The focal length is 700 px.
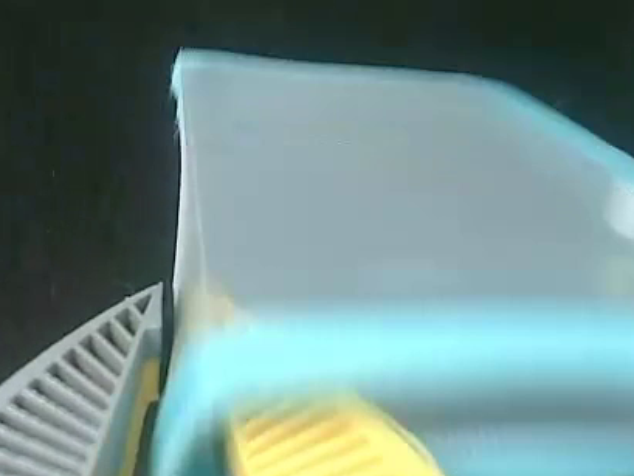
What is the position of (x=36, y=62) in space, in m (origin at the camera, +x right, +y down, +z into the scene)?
(-0.107, -0.067, 0.257)

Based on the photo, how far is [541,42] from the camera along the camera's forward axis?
0.280m

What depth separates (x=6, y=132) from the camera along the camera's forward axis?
260 millimetres

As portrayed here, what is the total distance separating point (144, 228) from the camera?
0.272 metres

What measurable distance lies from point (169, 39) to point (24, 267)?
106 mm

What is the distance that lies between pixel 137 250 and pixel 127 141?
4.3 centimetres

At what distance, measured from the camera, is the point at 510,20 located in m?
0.277

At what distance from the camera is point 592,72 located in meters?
0.284

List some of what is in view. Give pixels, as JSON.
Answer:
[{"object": "pouch", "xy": [414, 196]}]

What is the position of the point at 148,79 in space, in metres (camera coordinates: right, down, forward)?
(-0.065, -0.061, 0.263)

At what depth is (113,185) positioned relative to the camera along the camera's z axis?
10.54 inches

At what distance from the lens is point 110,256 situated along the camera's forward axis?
27.2 centimetres

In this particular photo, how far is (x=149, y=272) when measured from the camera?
0.274m
